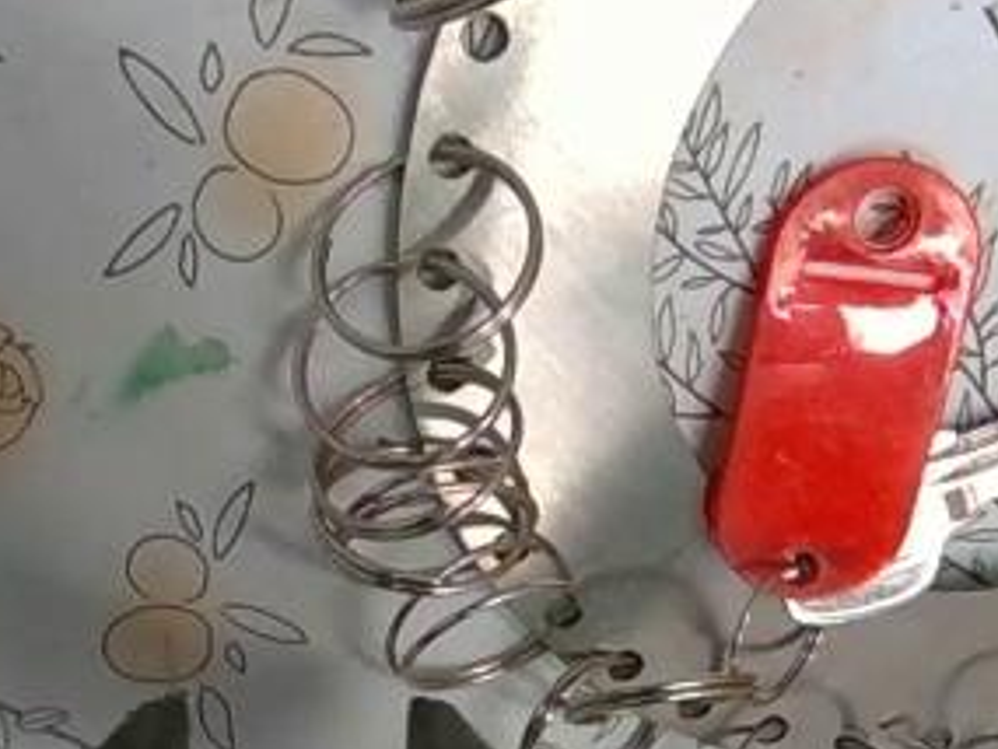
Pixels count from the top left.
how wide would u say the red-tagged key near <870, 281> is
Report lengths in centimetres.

The red-tagged key near <870, 281>: about 2.2 centimetres.

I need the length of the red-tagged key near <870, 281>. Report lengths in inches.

Estimated 1.9 inches.

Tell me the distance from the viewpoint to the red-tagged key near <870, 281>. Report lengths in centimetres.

Depth: 14.5 centimetres.

